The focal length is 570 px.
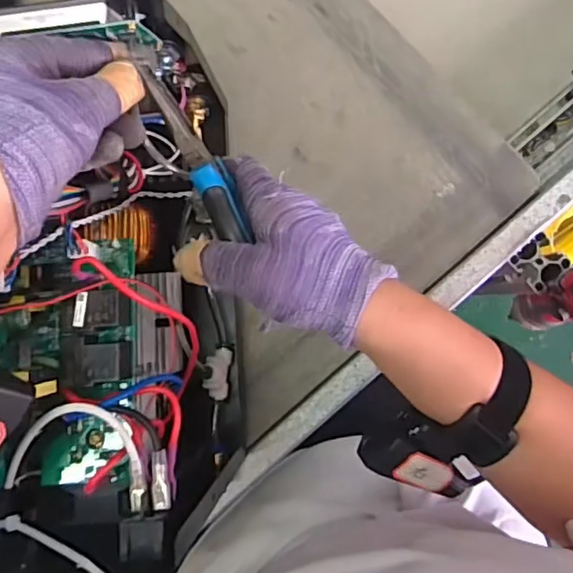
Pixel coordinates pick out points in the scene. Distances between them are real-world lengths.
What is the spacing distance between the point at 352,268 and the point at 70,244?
15.3 cm

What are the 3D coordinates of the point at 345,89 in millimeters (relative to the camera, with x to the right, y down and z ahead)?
(51, -172, 473)

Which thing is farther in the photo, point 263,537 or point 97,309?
point 263,537

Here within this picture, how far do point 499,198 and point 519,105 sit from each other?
13.1 cm

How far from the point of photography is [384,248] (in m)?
0.467

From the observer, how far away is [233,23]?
0.483 metres

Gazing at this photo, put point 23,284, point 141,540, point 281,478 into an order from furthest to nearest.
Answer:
point 281,478 → point 23,284 → point 141,540

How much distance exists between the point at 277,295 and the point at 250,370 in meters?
0.191

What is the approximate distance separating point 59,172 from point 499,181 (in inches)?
13.52

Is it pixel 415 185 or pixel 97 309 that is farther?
pixel 415 185

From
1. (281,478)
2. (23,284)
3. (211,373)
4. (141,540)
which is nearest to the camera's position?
(141,540)

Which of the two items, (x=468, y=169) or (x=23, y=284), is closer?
(x=23, y=284)

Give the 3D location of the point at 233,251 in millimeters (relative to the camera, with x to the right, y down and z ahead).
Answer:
(-27, -20, 298)

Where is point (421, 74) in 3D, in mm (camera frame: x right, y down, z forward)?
(117, -184, 468)

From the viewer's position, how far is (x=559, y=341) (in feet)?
3.773

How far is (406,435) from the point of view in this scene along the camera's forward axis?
360 mm

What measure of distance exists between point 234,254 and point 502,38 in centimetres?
41.8

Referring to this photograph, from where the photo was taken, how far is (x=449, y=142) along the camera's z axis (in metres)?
0.464

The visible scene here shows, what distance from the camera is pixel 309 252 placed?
0.302 m

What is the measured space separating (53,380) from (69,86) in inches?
5.98

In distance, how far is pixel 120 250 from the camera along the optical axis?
32.4 centimetres

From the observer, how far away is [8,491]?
1.039ft

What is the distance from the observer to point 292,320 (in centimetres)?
30.2
